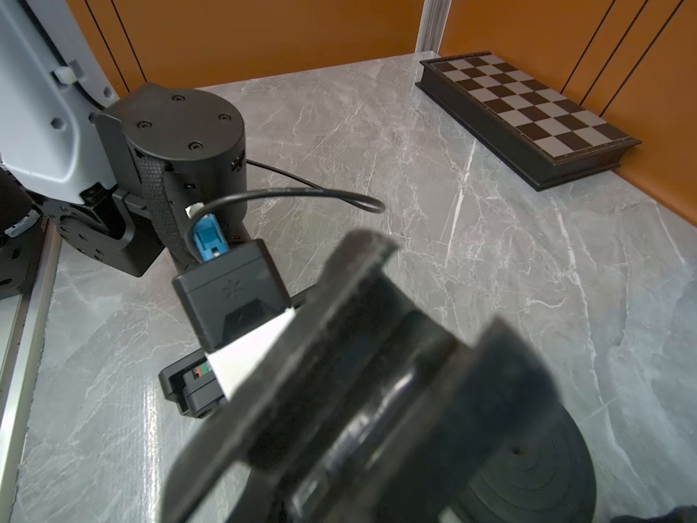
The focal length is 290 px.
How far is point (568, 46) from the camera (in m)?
0.46
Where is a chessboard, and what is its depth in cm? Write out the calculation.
Location: (477, 86)
Opposite edges: (425, 67), (599, 171)
Size in the image = sqrt((599 - 425)^2 + (171 - 67)^2) = 203 px
Real size: about 31.4 cm
Depth = focal length * real size / size in the image = 290 * 31.4 / 203 = 44.9 cm
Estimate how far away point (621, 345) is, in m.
0.27
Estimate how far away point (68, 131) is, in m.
0.15
